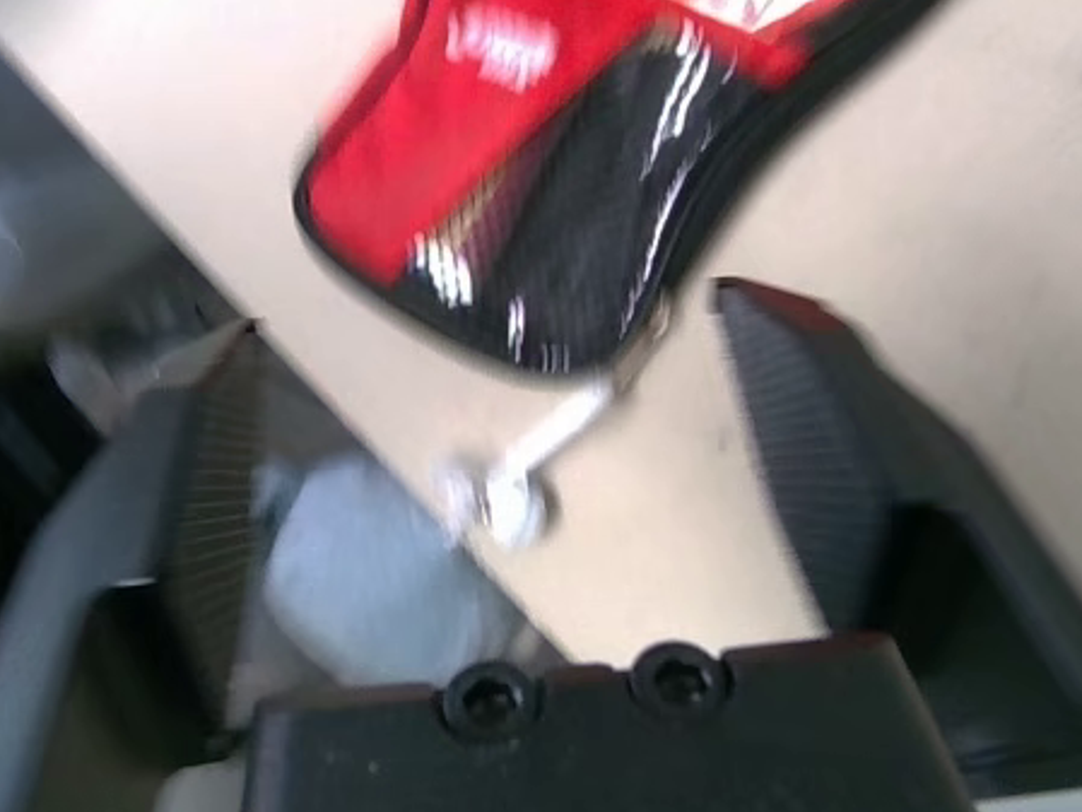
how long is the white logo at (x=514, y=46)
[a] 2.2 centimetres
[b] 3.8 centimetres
[b] 3.8 centimetres
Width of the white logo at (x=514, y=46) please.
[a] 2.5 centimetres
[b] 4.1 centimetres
[a] 2.5 centimetres
